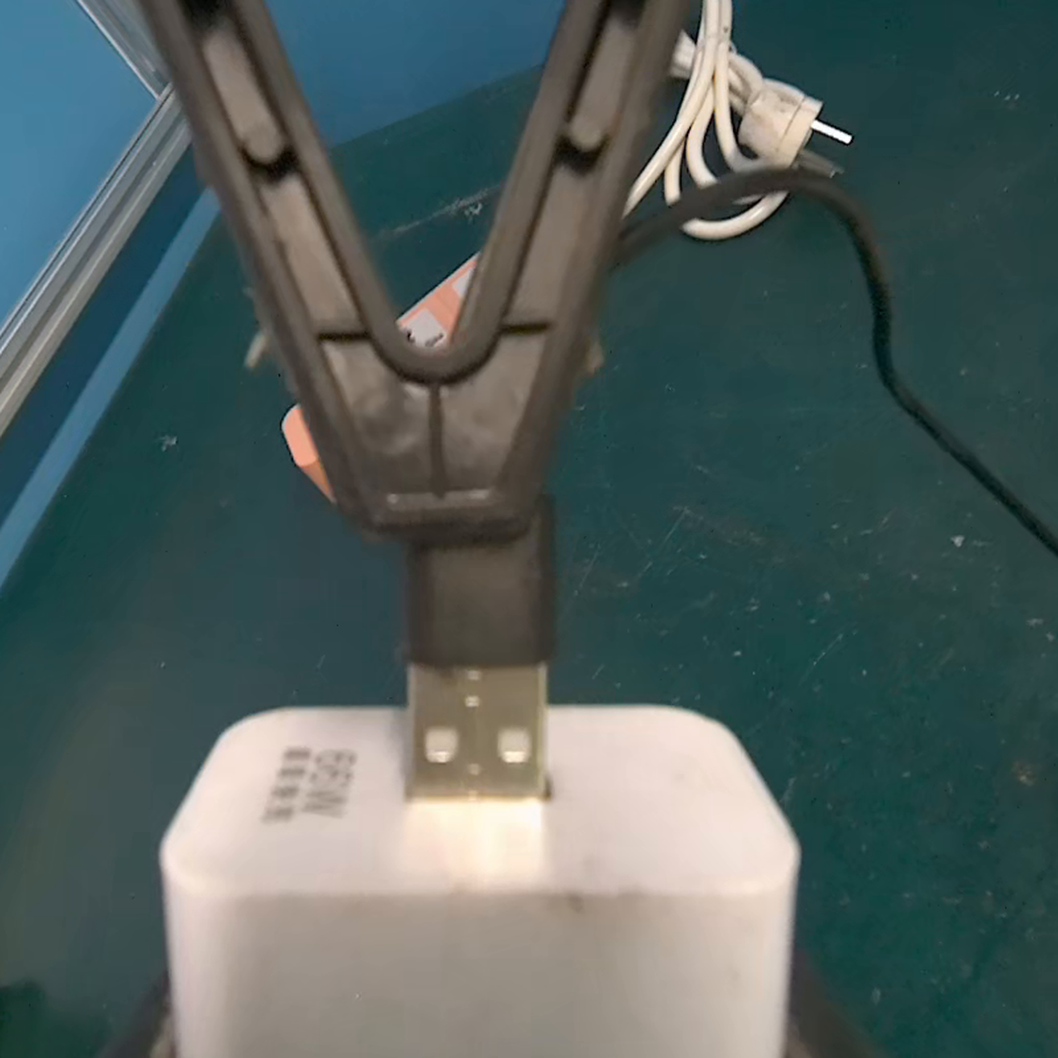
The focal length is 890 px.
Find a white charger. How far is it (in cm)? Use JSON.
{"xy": [476, 935], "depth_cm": 6.4}
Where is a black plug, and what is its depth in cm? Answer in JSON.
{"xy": [482, 609], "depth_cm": 7.1}
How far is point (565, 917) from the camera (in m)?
0.064
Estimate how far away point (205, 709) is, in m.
0.393
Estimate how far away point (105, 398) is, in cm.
62.8
